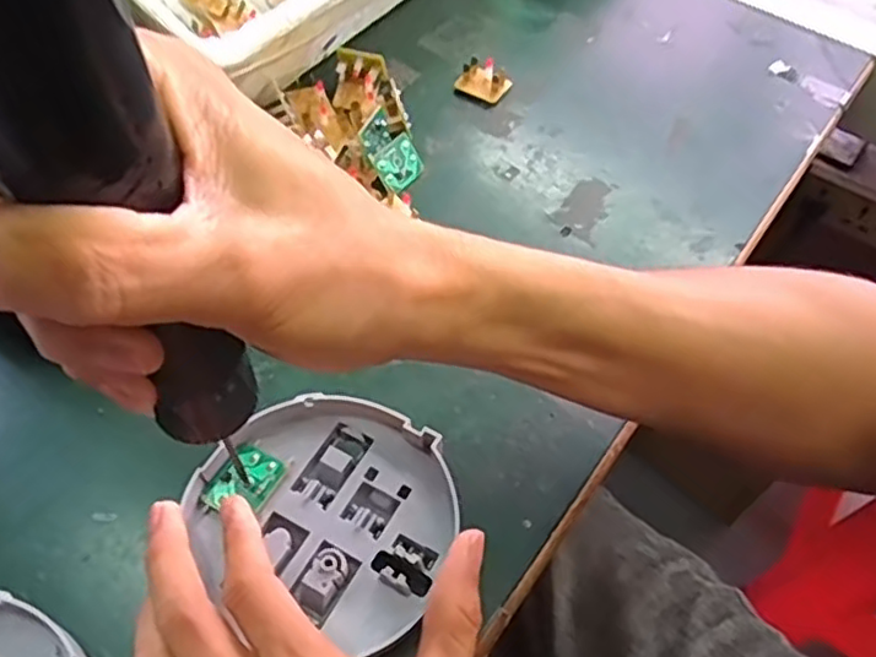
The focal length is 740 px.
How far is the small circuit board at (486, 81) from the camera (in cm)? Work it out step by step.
Edge pixels: (463, 65), (510, 89)
Physical size: about 3.3 cm
Size in the image = sqrt((510 - 463)^2 + (89 - 65)^2) = 53 px
Depth = focal length * physical size / size in the image = 740 * 3.3 / 53 = 46.1 cm
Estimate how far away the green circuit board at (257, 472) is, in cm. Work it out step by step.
Edge pixels: (259, 447), (213, 511)
Physical size: about 3.2 cm
Size in the image = sqrt((259 - 213)^2 + (511 - 447)^2) = 79 px
Depth = focal length * physical size / size in the image = 740 * 3.2 / 79 = 30.0 cm
